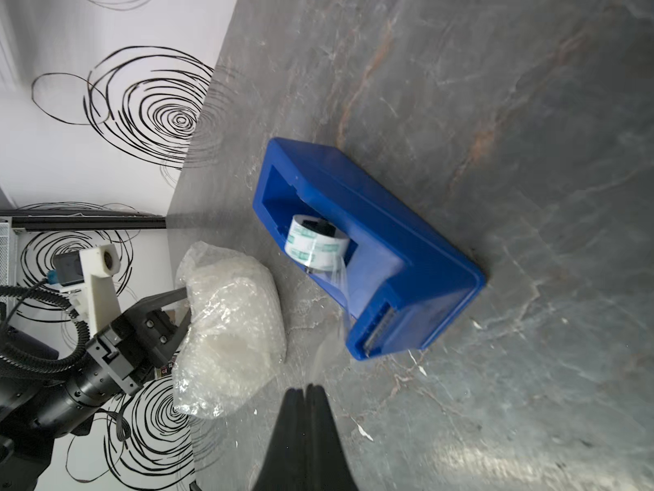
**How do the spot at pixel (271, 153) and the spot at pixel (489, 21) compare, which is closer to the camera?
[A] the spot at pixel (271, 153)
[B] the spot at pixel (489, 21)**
[B] the spot at pixel (489, 21)

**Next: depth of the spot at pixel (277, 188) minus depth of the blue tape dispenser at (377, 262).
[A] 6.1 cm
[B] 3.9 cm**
[A] 6.1 cm

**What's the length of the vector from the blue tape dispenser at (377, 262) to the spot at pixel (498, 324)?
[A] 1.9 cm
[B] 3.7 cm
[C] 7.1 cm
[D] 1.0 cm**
[C] 7.1 cm

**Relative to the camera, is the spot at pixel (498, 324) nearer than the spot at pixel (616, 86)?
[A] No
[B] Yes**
[A] No

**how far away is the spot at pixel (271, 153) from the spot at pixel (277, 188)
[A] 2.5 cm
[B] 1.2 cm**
[A] 2.5 cm

